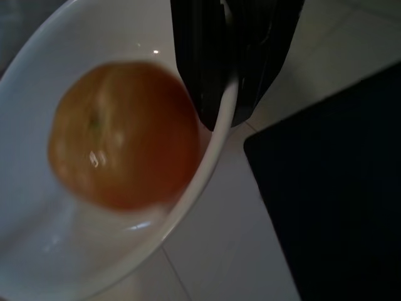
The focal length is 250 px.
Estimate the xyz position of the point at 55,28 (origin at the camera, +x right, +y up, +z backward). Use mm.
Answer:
(-87, 77, -149)

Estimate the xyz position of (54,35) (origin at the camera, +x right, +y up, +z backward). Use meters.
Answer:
(-0.087, 0.073, -0.149)

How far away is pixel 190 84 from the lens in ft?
0.247

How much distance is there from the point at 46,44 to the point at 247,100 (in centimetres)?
13.7

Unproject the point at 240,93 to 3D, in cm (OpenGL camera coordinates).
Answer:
(1.2, 1.9, -7.6)

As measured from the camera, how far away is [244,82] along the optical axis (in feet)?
0.239

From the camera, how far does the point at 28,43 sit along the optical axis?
148 millimetres

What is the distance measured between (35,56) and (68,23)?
0.028 metres

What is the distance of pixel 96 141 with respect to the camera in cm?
9.3

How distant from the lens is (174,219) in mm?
76

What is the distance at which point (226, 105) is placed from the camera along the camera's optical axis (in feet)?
0.240

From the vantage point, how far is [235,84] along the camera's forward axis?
72 mm

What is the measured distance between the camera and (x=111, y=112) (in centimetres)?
9.2

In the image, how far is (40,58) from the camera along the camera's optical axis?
151 millimetres
